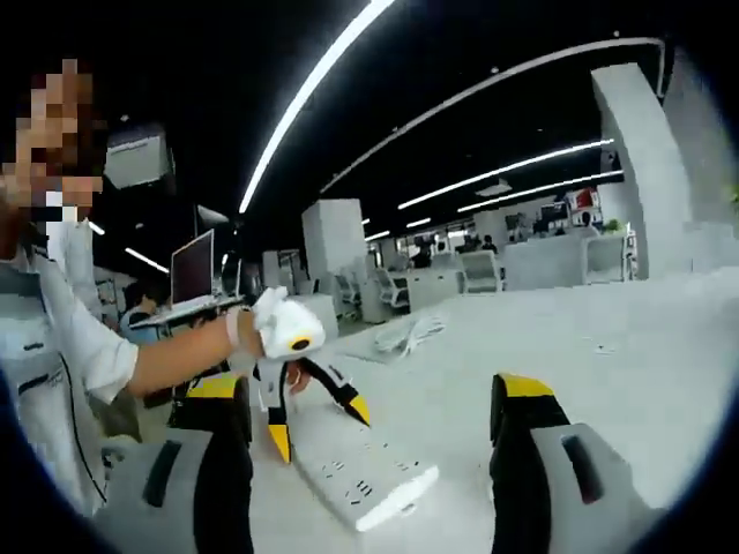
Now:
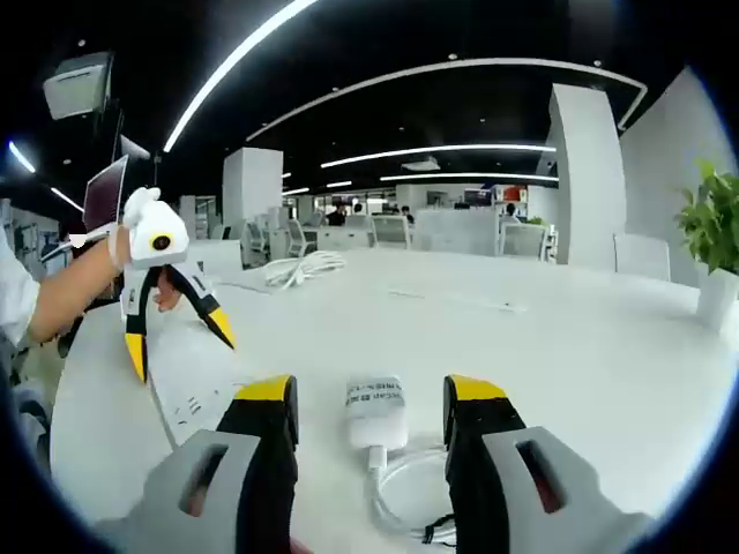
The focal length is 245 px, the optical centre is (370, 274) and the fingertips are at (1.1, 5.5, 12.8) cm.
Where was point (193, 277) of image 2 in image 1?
[329, 367]
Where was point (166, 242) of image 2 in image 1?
[306, 344]
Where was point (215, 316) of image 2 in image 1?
[354, 403]
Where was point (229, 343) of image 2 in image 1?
[365, 422]
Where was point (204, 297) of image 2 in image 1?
[343, 386]
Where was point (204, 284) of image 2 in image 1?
[342, 373]
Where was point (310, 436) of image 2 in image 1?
[451, 498]
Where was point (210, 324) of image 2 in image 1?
[348, 410]
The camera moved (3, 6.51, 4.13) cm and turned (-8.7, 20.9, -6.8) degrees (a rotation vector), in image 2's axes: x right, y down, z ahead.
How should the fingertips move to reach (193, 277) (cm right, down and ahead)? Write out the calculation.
Same point in image 1: (329, 367)
Lens distortion: too large to triangulate
Depth ≈ 23.9 cm
Right of the camera ≈ -21.4 cm
Down from the camera ≈ 0.4 cm
From the fingertips = (right, down, depth) - fingertips = (-21.4, 0.4, 23.9) - (1.1, 5.5, 12.8) = (-22.5, -5.1, 11.1) cm
Between the fingers? no
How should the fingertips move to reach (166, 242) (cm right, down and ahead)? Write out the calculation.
Same point in image 1: (306, 344)
Lens distortion: too large to triangulate
Depth ≈ 19.5 cm
Right of the camera ≈ -22.1 cm
Down from the camera ≈ -3.4 cm
From the fingertips = (right, down, depth) - fingertips = (-22.1, -3.4, 19.5) - (1.1, 5.5, 12.8) = (-23.2, -8.9, 6.7) cm
Between the fingers? no
